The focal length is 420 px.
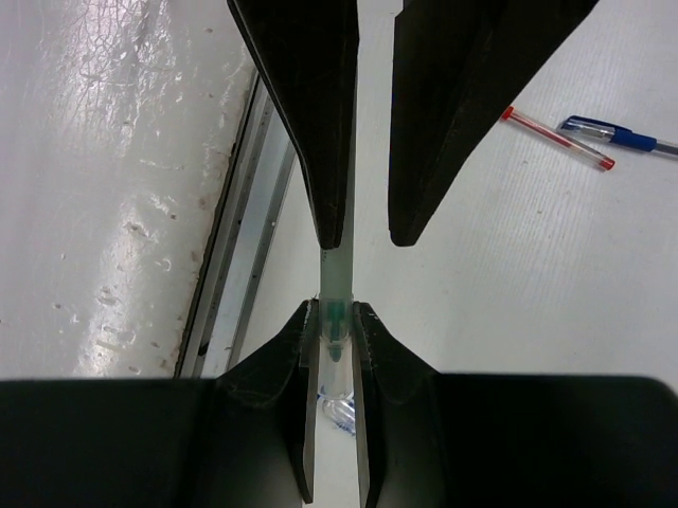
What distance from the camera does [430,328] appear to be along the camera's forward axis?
1.059 feet

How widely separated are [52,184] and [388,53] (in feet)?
1.01

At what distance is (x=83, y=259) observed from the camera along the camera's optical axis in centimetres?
36.1

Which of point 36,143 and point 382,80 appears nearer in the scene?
point 382,80

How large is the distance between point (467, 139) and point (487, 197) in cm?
23.8

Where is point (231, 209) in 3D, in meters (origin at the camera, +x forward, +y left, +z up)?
(0.348, 0.086, 0.036)

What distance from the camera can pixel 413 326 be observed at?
0.32m

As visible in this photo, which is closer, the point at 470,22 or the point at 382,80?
the point at 470,22

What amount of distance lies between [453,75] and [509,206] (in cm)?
25.3

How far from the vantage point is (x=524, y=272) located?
1.028 ft

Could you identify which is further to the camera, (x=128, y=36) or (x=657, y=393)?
(x=128, y=36)

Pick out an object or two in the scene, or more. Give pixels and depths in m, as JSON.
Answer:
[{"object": "blue pen", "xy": [614, 135], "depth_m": 0.298}, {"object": "red pen", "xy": [556, 138], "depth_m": 0.306}]

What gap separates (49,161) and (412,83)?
14.76 inches

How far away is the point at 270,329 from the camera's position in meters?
0.34

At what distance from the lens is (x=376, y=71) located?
0.33m

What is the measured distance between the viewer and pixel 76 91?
35.9 centimetres

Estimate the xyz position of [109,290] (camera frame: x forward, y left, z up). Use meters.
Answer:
(0.358, 0.195, -0.033)

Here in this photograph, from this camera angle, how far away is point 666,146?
0.30 m
